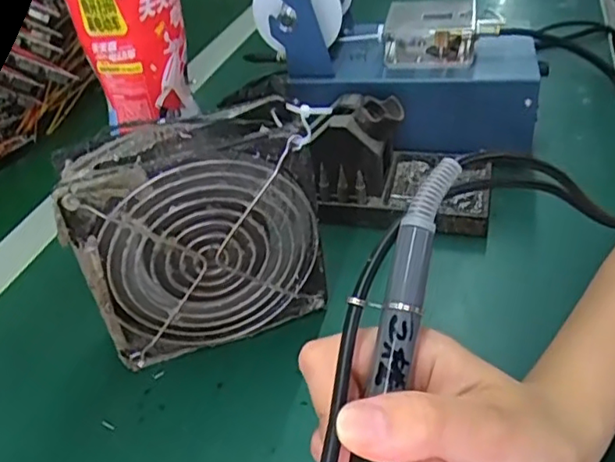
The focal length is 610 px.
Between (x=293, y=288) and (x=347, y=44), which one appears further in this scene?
(x=347, y=44)

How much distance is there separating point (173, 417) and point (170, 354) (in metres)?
0.041

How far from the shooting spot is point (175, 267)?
304mm

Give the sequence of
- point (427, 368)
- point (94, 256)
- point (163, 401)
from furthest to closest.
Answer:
point (163, 401)
point (94, 256)
point (427, 368)

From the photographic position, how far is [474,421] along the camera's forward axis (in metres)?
0.193

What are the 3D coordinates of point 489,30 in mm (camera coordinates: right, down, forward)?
(138, -152, 460)

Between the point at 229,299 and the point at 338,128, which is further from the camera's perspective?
the point at 338,128

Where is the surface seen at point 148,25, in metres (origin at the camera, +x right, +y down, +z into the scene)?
(-0.091, -0.118, 0.348)

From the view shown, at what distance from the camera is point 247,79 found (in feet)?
1.945

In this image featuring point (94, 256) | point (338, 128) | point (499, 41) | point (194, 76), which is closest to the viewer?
point (94, 256)

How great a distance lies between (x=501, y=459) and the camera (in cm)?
19.7

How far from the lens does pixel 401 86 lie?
43.0 cm

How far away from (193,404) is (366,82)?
0.254 metres

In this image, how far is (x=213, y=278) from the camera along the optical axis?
31.6 cm

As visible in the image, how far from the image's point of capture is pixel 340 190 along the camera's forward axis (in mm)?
412

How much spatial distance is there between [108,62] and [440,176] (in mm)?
226

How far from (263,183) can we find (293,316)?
9.4 centimetres

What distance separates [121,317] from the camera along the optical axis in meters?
0.309

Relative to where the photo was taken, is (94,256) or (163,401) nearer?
(94,256)

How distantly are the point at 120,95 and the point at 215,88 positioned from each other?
0.858ft

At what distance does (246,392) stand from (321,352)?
0.402ft

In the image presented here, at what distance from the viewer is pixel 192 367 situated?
334mm

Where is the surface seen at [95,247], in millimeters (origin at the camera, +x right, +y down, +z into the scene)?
(-98, 8, 282)
